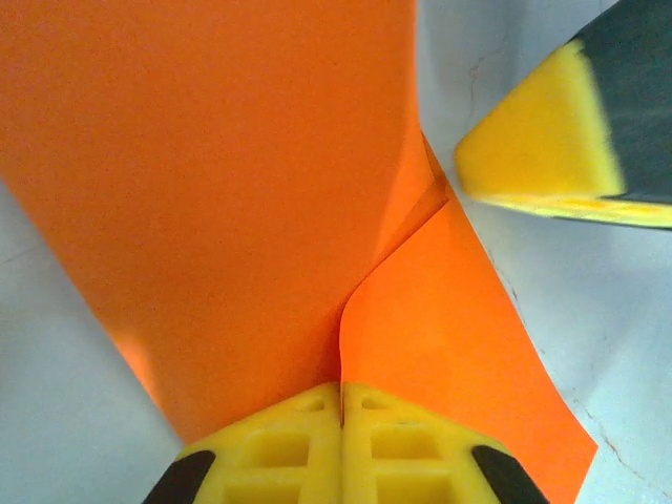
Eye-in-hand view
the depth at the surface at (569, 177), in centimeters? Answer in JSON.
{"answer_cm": 8.7}
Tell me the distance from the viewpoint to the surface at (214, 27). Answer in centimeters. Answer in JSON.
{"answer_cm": 9.4}
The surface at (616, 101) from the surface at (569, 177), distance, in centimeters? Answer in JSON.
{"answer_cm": 1.7}
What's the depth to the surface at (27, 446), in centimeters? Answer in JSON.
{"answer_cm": 6.7}
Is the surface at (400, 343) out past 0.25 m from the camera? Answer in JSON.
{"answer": false}
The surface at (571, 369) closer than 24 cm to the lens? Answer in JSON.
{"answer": true}
